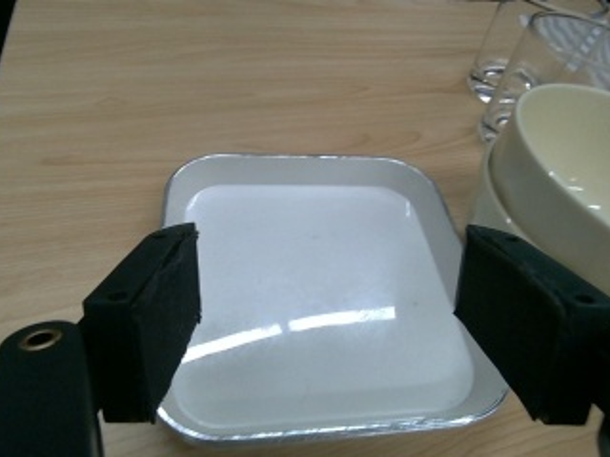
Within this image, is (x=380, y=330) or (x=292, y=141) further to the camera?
(x=292, y=141)

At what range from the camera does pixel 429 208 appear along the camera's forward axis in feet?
0.80

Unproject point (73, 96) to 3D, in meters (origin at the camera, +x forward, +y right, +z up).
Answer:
(0.286, -0.165, 0.094)

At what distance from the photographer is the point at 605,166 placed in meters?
0.23

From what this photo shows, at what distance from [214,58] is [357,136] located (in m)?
0.14

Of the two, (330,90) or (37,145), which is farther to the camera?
(330,90)

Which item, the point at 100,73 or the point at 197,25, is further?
the point at 197,25

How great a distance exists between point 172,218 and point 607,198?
0.775ft

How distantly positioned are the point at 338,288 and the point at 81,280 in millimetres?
128

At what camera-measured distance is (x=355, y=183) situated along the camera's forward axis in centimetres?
25.8

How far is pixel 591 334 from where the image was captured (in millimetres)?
65

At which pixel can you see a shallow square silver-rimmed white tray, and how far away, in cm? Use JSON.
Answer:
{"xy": [315, 277], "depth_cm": 21.4}

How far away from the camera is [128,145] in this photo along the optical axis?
10.36 inches

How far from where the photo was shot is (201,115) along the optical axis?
294 millimetres

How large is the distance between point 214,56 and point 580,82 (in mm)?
267

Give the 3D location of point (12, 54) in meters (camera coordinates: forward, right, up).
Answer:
(0.306, -0.224, 0.133)

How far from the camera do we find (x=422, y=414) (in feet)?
0.58

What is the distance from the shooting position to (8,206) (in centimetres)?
21.9
